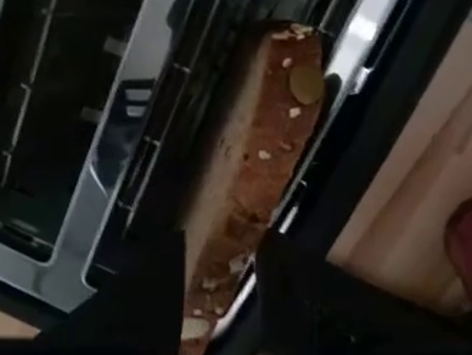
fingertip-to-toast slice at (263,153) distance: 1.0in
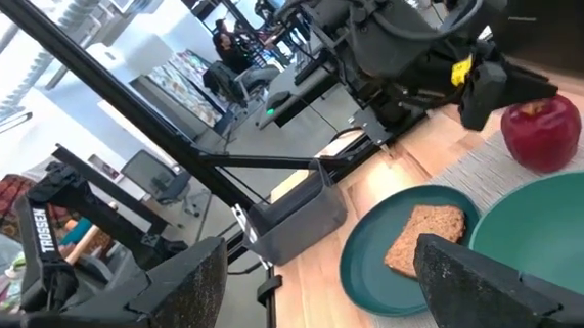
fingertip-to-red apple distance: 14.1in
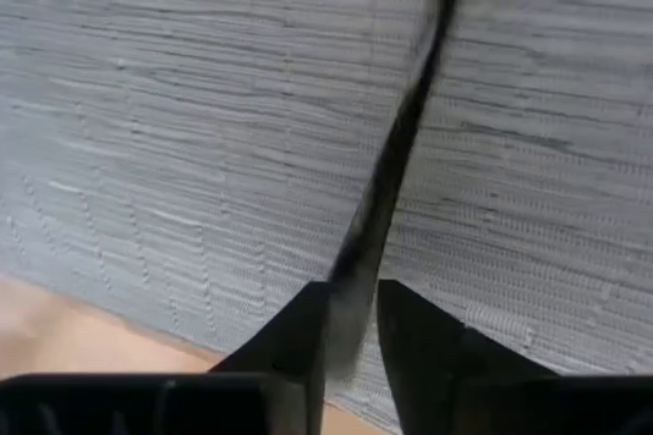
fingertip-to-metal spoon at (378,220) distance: 0.8in
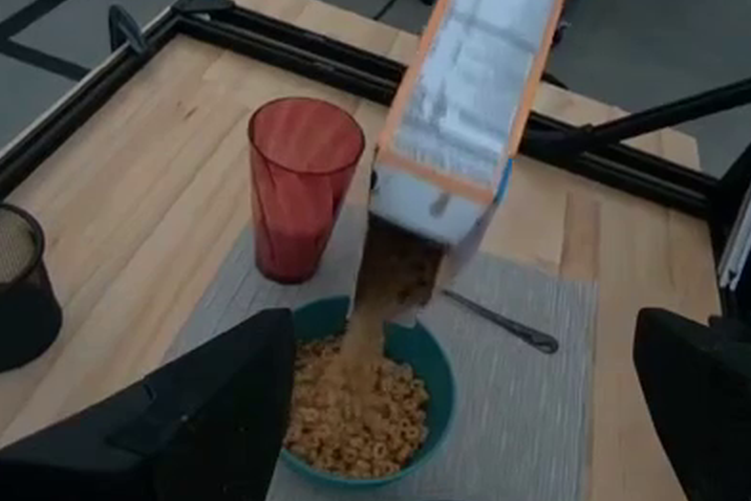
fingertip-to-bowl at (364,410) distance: 14.7in
